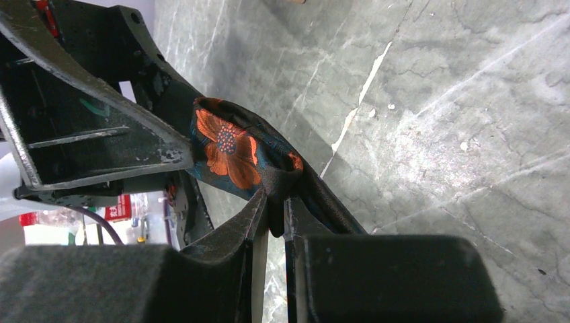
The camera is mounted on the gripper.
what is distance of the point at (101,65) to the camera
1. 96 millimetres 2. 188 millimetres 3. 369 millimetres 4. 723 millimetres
2.
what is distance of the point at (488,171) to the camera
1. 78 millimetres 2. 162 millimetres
1.
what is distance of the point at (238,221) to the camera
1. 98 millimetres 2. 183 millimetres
1.
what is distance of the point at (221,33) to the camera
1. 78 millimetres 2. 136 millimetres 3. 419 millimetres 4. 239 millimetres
4.
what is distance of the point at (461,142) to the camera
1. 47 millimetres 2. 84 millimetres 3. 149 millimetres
2.
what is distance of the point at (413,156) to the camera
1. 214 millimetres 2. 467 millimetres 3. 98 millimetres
3.
